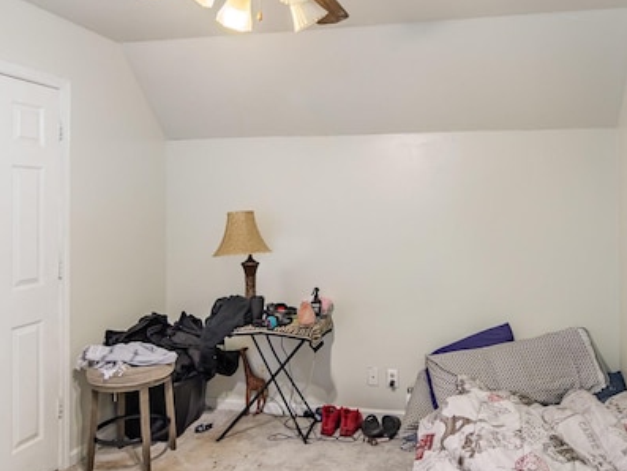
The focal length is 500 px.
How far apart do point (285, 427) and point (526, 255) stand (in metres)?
1.87

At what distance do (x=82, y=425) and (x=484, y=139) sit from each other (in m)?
2.88

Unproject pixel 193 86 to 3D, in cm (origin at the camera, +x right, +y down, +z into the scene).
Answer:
(-75, -96, 329)

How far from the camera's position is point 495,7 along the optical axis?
2336 millimetres

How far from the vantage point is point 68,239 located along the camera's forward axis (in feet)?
9.39

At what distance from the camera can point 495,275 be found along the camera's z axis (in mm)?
3070

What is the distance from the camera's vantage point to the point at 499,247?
3.05m

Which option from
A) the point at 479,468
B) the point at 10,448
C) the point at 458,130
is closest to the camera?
the point at 479,468

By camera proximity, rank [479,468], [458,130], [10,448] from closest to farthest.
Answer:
[479,468]
[10,448]
[458,130]

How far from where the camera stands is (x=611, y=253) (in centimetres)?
285

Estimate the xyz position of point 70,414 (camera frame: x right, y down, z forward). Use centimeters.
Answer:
(-128, 96, 289)

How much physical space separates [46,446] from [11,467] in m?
0.19

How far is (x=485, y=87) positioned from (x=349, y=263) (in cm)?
141

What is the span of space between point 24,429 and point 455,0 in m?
2.95

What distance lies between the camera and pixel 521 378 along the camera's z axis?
2.70 metres

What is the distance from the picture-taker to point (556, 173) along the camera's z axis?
115 inches

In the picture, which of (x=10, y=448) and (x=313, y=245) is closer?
(x=10, y=448)

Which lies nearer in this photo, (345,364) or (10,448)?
(10,448)

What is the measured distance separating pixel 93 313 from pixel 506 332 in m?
2.44

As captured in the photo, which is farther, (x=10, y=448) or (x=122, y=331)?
(x=122, y=331)

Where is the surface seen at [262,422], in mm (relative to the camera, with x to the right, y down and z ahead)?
(-306, 1197, 3293)

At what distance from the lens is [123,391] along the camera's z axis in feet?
8.75

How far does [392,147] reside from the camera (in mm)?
3227
